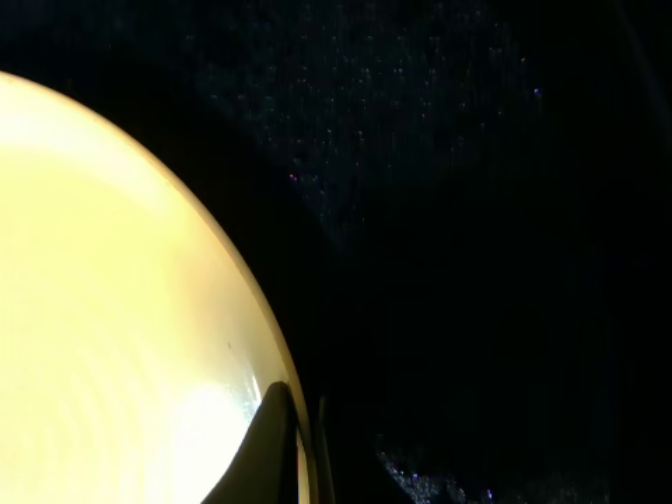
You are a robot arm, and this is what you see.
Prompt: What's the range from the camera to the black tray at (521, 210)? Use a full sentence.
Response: The black tray at (521, 210) sits 9.7 centimetres from the camera.

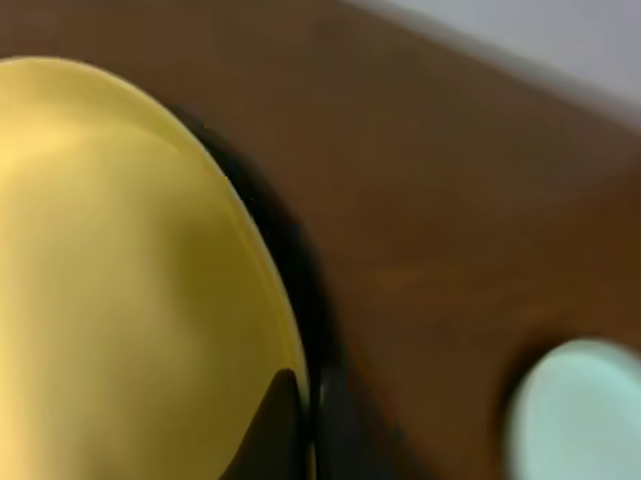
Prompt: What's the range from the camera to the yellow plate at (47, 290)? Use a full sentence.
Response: The yellow plate at (47, 290) sits 12.1 centimetres from the camera.

